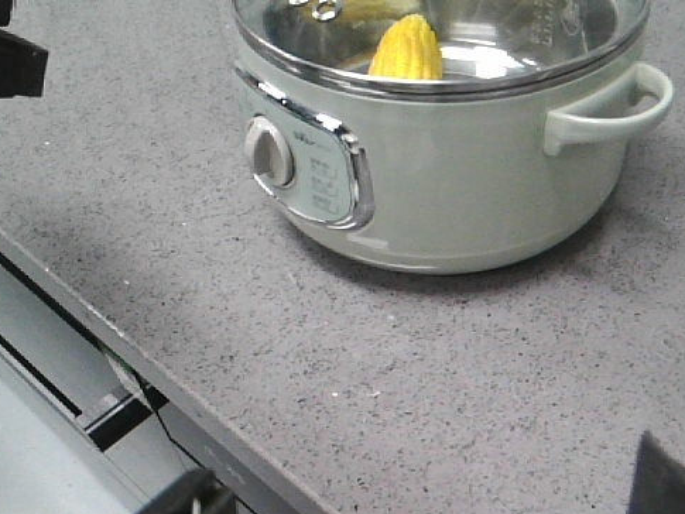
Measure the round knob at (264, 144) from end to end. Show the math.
Actual span ≈ 3.8 cm
Endpoints: (254, 116), (280, 185)
Span in the image = √((280 − 254)² + (185 − 116)²) = 74 px
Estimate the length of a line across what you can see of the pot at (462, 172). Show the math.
Actual span ≈ 20.0 cm
Endpoints: (245, 136), (632, 136)
Span in the image = 632 − 245 = 387 px
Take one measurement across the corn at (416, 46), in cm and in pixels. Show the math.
Actual span ≈ 3.8 cm
Endpoints: (379, 46), (438, 46)
Span in the image = 438 − 379 = 59 px
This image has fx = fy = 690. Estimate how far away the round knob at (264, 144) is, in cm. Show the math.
Distance from the camera = focal length × actual span ÷ span in the image = 690 × 3.8 ÷ 74 = 35.4 cm
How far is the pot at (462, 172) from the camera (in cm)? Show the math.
Distance from the camera = focal length × actual span ÷ span in the image = 690 × 20.0 ÷ 387 = 35.7 cm
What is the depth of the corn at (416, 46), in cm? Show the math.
Distance from the camera = focal length × actual span ÷ span in the image = 690 × 3.8 ÷ 59 = 44.4 cm
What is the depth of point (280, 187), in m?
0.392
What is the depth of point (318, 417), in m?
0.370
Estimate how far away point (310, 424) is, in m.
0.367
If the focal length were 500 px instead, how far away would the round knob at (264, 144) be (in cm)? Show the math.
Distance from the camera = focal length × actual span ÷ span in the image = 500 × 3.8 ÷ 74 = 25.7 cm
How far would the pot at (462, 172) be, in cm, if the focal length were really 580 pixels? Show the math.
Distance from the camera = focal length × actual span ÷ span in the image = 580 × 20.0 ÷ 387 = 30.0 cm
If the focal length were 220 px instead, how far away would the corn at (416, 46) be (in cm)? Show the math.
Distance from the camera = focal length × actual span ÷ span in the image = 220 × 3.8 ÷ 59 = 14.2 cm
